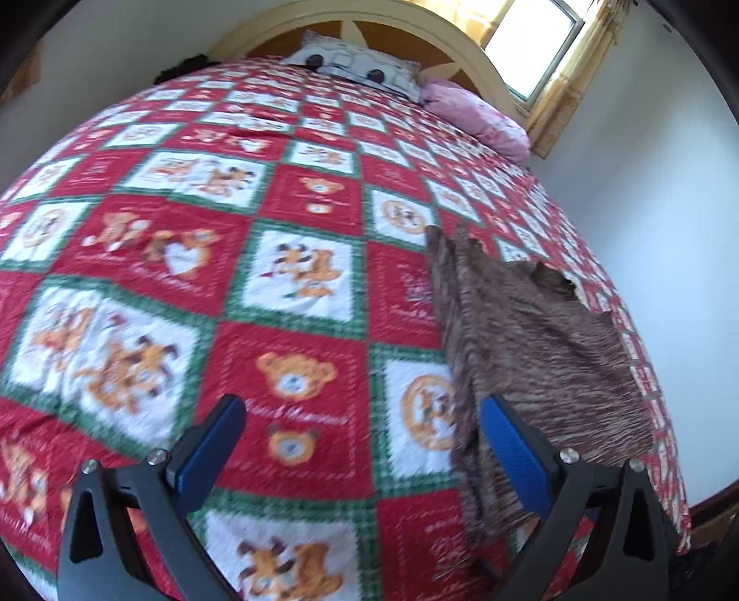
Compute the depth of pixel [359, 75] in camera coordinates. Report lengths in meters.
0.881 m
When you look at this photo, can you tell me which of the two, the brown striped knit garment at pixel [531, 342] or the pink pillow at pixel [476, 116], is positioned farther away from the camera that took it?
the pink pillow
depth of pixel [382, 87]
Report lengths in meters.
0.917 m
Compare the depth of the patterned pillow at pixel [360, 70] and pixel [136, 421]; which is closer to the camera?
pixel [136, 421]
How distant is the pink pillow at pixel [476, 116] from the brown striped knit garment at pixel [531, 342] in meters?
1.223 m
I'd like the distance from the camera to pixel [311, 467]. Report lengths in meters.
0.125 m
